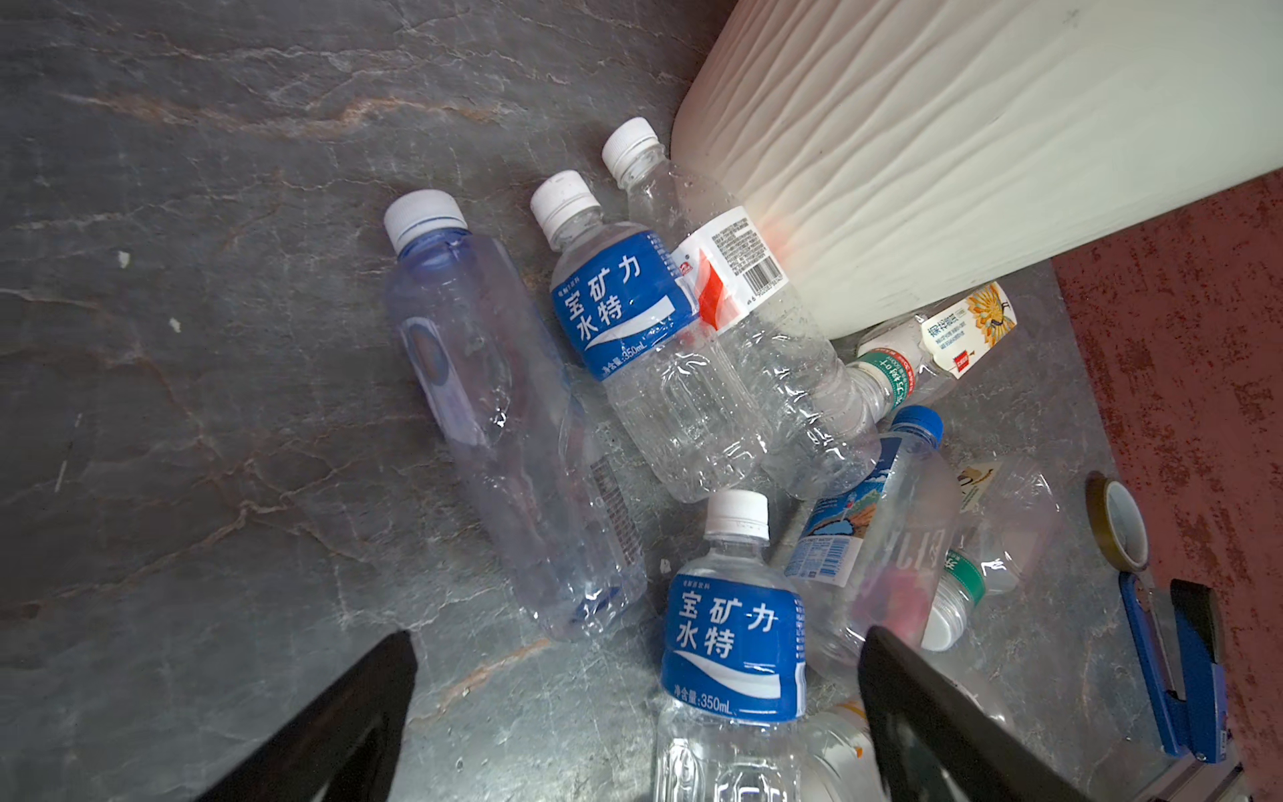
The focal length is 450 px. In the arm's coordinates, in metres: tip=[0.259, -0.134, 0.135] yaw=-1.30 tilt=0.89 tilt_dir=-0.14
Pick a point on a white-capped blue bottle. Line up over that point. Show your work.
White-capped blue bottle: at (532, 466)
Where the gripper would land: (504, 607)
Error right in the image: about -0.005 m (measured in the arm's xy plane; from this camera angle, the point appears right of the landing spot)
Error up in the image: about 0.051 m
Image right, in the arm's axes = (cos(yaw), sin(yaw)) = (cos(-1.30), sin(-1.30)) = (0.267, -0.964)
Image up, in the arm's axes = (-sin(yaw), cos(yaw)) = (0.964, 0.267)
Move = error right * image right + error up * image up = -0.005 * (0.267, -0.964) + 0.051 * (0.964, 0.267) = (0.048, 0.018) m
New position = tip + move = (0.259, -0.134) + (0.048, 0.018) = (0.307, -0.116) m
Length of the move = sqrt(0.048^2 + 0.018^2) = 0.051 m
Lined up to begin with (within 0.02 m)? 0.051 >= 0.02, so no
